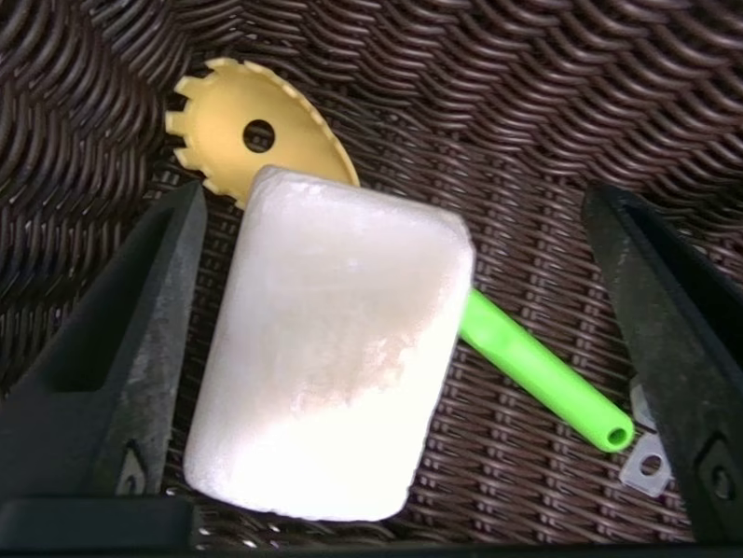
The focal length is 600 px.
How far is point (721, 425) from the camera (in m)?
0.076
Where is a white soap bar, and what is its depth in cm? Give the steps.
Pixel: (350, 274)
Edges: (291, 515), (372, 191)
Apparent span = √((372 - 291)² + (515 - 191)²) = 334 px
Actual span ≈ 8.4 cm
Distance = focal length · actual span / apparent span = 600 · 8.4 / 334 = 15.1 cm
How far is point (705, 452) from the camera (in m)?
0.080
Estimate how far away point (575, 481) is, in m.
0.202
